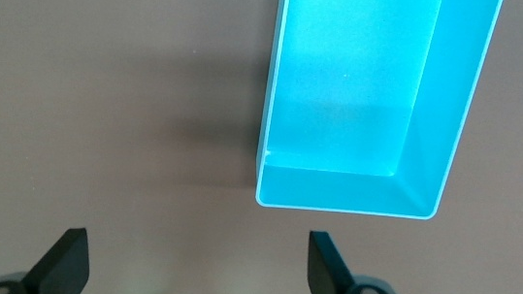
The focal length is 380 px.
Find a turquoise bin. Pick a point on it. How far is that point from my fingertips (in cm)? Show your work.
Where the fingertips would meet: pixel (201, 241), depth ~ 16.4 cm
Turquoise bin: pixel (370, 79), depth ~ 53.8 cm
Ahead = object depth - fingertip depth = 53.8 - 16.4 = 37.4 cm
Right of the fingertips ~ 21.7 cm
Down from the fingertips ~ -9.6 cm
Straight-line distance = sqrt(ahead**2 + right**2 + down**2) = sqrt(37.4**2 + 21.7**2 + (-9.6)**2) = 44.3 cm
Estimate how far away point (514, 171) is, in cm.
58.3
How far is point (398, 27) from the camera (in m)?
0.516
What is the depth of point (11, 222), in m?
0.598
